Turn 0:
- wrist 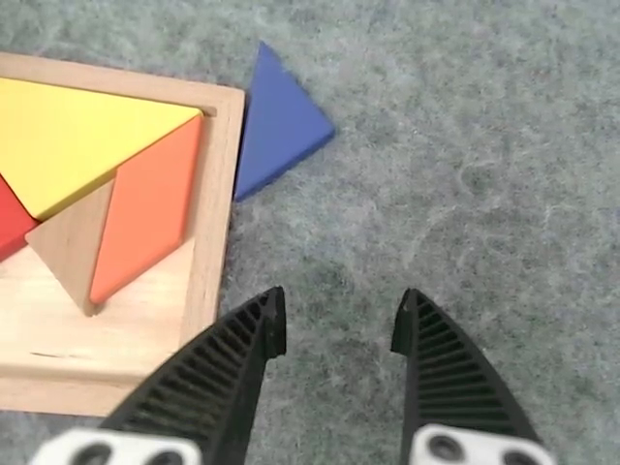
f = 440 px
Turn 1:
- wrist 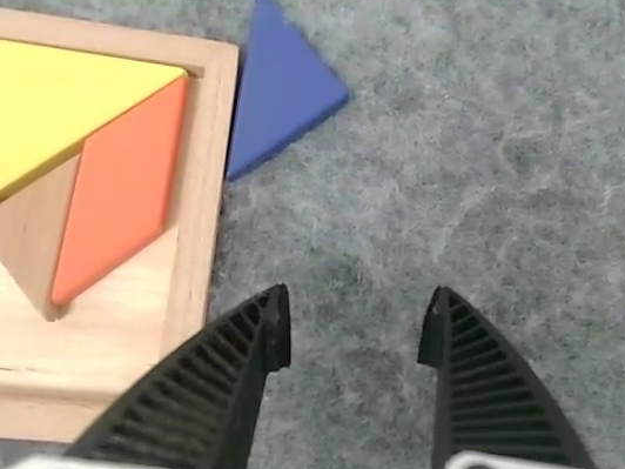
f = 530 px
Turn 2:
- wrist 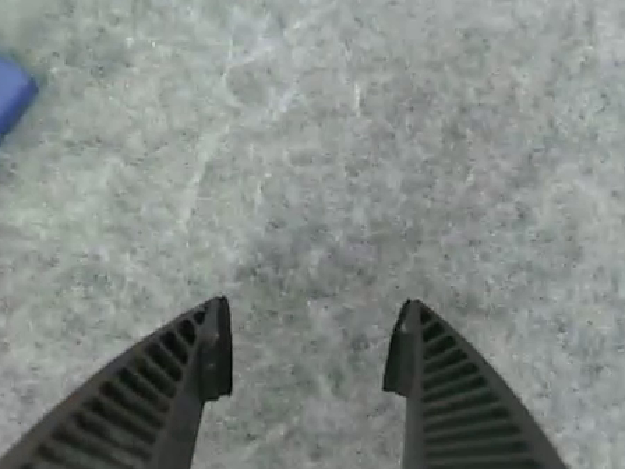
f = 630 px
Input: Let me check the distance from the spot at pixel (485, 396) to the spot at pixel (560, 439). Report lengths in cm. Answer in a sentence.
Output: The distance from the spot at pixel (485, 396) to the spot at pixel (560, 439) is 9.4 cm.
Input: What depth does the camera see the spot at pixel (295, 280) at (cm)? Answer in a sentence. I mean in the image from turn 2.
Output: Measured from the camera, the spot at pixel (295, 280) is 17.8 cm away.
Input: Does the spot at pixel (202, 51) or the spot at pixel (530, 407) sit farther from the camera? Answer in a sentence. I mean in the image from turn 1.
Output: Of the spot at pixel (202, 51) and the spot at pixel (530, 407), the one with the larger depth is the spot at pixel (202, 51).
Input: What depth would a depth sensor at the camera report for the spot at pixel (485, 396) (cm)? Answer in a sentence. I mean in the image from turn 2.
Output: From the look of it, the spot at pixel (485, 396) is 10.3 cm from the camera.
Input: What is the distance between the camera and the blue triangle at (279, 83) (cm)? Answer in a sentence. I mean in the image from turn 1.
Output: The distance between the camera and the blue triangle at (279, 83) comes out to 16.9 cm.
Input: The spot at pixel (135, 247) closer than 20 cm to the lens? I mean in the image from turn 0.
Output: yep
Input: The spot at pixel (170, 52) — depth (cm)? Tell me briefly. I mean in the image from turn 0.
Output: The spot at pixel (170, 52) sits 17.9 cm from the camera.
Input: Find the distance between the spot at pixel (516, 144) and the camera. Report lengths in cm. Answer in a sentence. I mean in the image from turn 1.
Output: In camera coordinates, the spot at pixel (516, 144) has a depth of 18.1 cm.
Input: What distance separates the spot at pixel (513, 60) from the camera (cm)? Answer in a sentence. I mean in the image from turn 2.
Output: From where the picture was taken, the spot at pixel (513, 60) is about 20.4 cm away.
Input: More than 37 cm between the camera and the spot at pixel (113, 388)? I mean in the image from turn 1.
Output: nope
